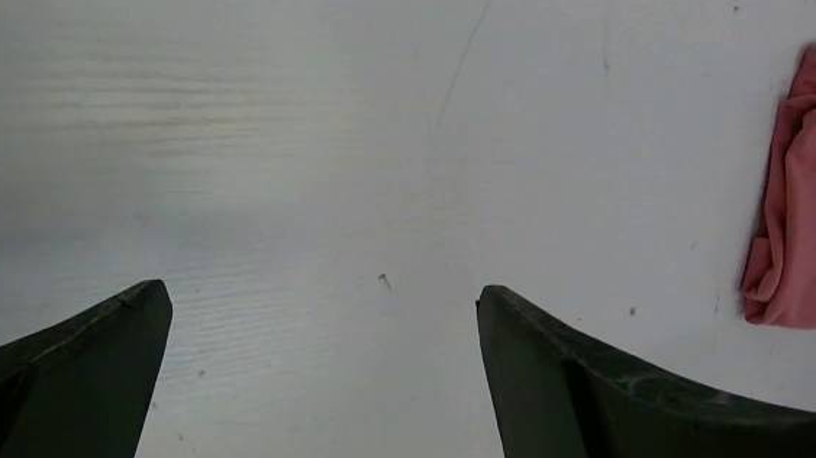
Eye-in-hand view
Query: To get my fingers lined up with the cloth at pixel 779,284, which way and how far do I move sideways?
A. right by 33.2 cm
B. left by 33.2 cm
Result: A.
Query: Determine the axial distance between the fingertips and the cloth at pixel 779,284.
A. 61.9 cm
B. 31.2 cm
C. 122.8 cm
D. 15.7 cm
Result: D.
